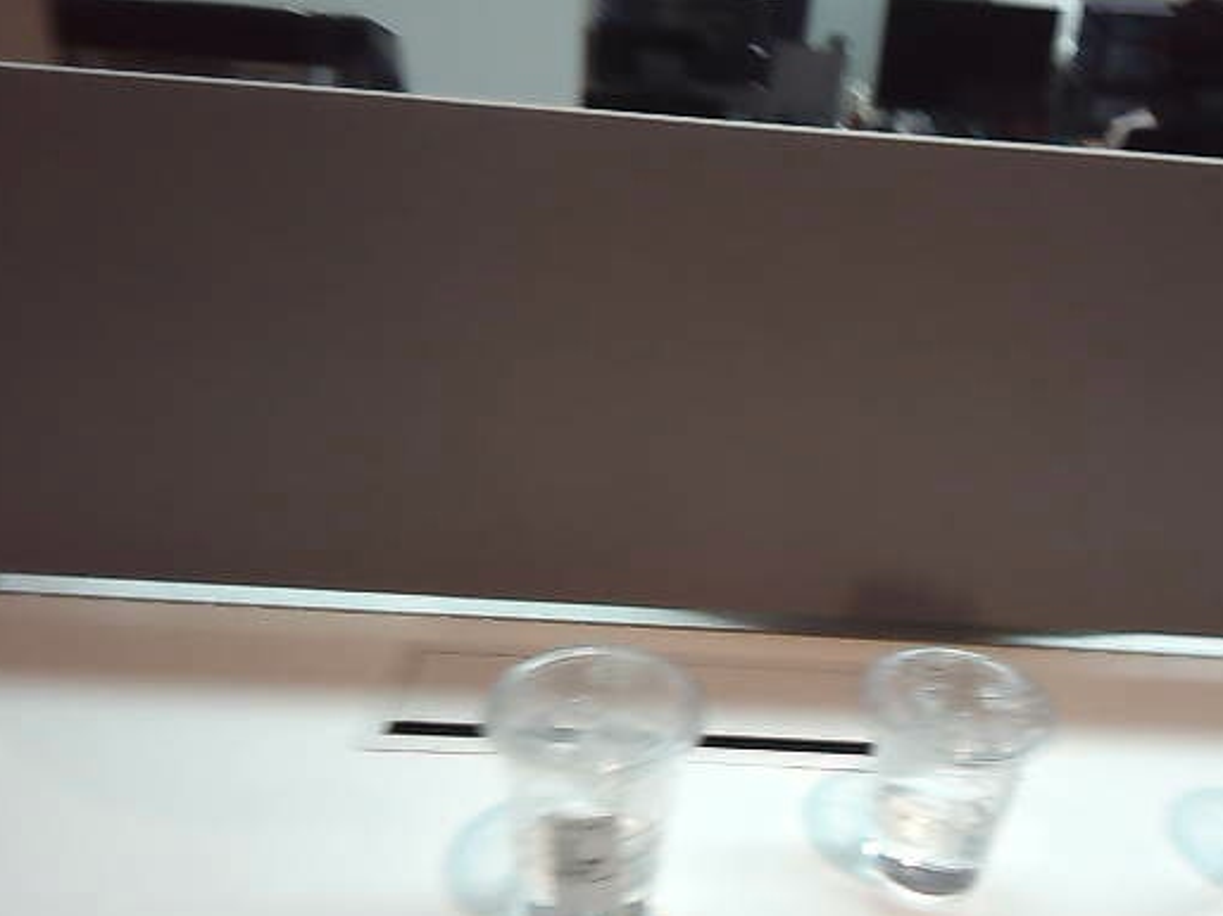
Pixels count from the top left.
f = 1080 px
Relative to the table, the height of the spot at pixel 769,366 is 203 mm.
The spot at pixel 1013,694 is 106 mm above the table.
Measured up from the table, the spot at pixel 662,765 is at 111 mm.
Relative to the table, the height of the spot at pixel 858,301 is 248 mm.
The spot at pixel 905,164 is 329 mm above the table.
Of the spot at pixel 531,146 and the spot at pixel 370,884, the spot at pixel 531,146 is higher.
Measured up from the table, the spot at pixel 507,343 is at 207 mm.
